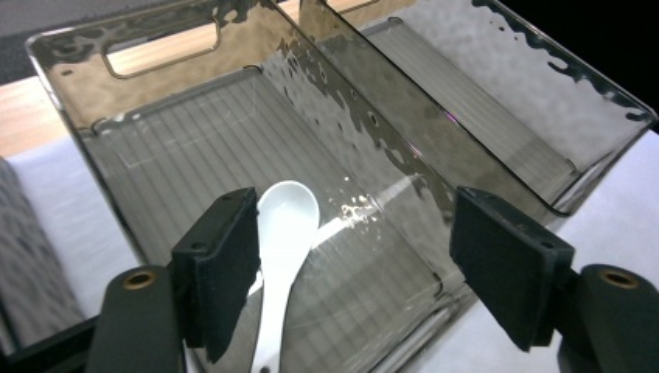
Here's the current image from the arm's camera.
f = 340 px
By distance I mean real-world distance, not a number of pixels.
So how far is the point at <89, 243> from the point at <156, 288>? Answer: Somewhere around 19.6 cm.
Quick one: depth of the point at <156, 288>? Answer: The camera is 6.2 cm from the point at <156, 288>.
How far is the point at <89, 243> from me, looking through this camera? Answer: 21.5 cm.
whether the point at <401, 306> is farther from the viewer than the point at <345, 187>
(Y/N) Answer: N
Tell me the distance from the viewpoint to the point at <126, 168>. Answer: Estimated at 24.3 cm.
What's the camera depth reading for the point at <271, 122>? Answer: It's roughly 28.8 cm from the lens.
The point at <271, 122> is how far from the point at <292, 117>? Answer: It comes to 2.0 cm.
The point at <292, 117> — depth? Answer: Roughly 29.4 cm from the viewpoint.
